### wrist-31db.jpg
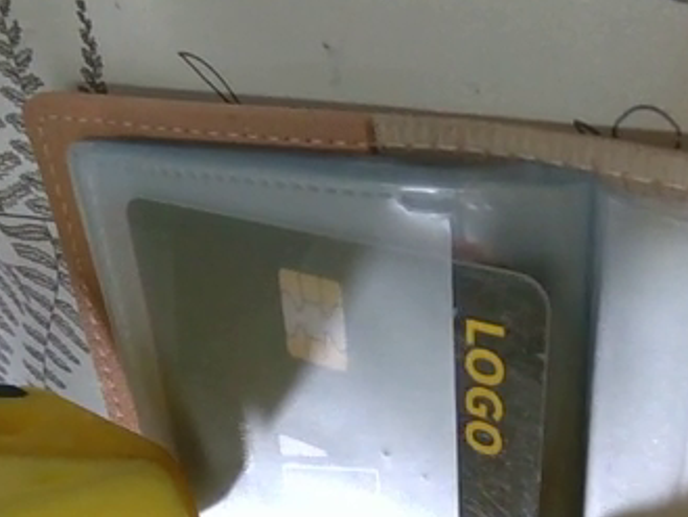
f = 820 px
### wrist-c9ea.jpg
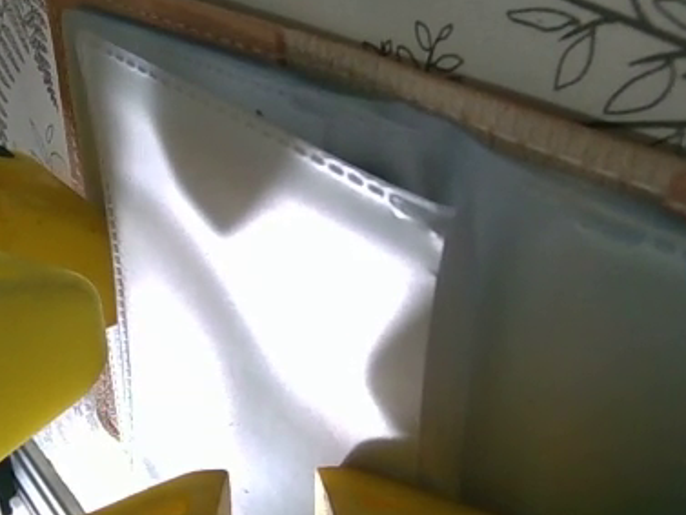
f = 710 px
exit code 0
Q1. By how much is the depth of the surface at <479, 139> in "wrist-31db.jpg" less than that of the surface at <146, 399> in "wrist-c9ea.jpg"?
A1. 61 mm

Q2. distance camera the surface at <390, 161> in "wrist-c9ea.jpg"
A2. 73 mm

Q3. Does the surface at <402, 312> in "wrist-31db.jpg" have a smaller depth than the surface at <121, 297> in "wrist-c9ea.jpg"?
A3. yep

